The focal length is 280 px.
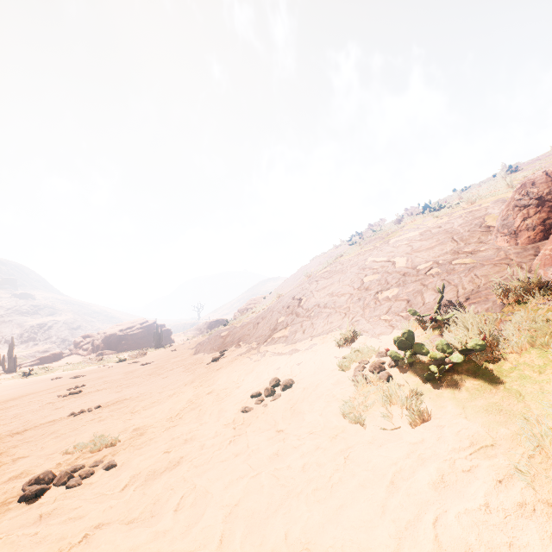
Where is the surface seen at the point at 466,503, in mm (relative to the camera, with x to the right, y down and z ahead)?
(1093, 1306, 1586)

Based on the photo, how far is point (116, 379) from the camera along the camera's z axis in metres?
10.4

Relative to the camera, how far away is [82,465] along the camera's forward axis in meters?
3.14

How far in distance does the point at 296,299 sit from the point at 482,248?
17.2 feet

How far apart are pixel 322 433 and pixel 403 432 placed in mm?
763

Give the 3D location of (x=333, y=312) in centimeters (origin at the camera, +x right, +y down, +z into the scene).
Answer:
(140, 89, 673)

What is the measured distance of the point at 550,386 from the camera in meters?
2.28

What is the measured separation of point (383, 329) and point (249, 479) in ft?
11.1

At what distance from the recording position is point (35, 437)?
459 cm

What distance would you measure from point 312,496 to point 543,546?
1.23 m

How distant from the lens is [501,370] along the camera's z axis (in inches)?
105

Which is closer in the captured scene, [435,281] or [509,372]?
[509,372]

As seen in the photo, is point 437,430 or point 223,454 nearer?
point 437,430

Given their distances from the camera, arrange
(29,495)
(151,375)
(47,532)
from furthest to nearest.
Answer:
(151,375) → (29,495) → (47,532)

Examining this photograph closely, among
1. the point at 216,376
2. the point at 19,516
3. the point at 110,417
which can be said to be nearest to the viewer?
the point at 19,516

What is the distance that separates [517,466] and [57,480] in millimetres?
3993

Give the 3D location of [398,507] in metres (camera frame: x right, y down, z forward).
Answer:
(0.74, 1.40, 1.67)

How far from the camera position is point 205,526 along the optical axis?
187 cm

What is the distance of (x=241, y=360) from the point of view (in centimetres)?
719

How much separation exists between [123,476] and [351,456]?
89.0 inches

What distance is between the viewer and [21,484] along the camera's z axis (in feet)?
9.62

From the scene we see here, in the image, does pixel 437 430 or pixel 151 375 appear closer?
pixel 437 430

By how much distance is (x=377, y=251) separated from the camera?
851 cm
